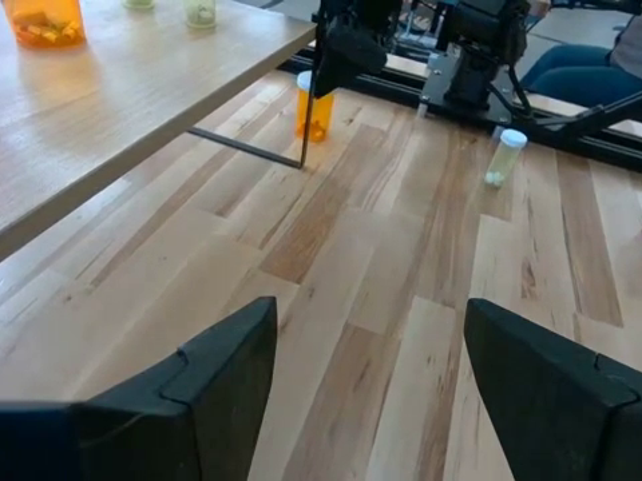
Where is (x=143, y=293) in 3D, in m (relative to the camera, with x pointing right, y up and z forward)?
(-0.131, -0.039, 0.327)

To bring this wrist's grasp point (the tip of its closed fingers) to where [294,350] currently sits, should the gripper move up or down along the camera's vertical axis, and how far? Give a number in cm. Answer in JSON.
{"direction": "down", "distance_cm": 5.7}

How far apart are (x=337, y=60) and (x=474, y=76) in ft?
0.895

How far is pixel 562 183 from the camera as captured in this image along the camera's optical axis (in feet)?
1.705

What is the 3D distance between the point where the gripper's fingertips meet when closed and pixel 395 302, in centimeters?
24.6

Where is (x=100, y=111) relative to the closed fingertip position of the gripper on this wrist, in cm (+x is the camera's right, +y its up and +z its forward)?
(-12.8, 8.6, 11.8)

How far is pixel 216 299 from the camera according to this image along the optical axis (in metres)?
0.330

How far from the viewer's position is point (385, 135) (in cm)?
55.5

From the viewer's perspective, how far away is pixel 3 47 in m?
0.266

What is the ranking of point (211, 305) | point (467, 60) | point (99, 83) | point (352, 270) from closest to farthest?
1. point (99, 83)
2. point (211, 305)
3. point (352, 270)
4. point (467, 60)

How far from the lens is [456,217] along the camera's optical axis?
443 mm

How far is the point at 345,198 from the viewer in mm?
444

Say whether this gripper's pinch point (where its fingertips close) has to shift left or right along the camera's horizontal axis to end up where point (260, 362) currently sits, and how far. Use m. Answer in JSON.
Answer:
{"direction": "left", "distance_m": 0.027}

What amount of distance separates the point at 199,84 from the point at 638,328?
39.6 centimetres

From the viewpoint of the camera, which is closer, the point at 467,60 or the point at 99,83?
the point at 99,83

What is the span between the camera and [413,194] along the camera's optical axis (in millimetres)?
465

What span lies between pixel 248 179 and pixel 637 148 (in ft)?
1.759

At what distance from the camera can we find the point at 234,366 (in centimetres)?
7.2

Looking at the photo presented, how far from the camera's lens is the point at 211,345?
0.077 m

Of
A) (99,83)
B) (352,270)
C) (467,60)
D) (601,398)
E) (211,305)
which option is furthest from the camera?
(467,60)

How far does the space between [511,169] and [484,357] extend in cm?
49.6

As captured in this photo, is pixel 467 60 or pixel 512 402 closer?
pixel 512 402

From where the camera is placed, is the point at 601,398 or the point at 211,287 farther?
the point at 211,287

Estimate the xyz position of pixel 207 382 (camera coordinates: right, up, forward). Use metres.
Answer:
(-0.016, -0.021, 0.063)

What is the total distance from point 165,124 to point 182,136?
28.1 centimetres

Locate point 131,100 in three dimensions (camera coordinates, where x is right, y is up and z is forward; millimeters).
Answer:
(-102, 76, 239)

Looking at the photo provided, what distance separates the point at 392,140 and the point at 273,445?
398 millimetres
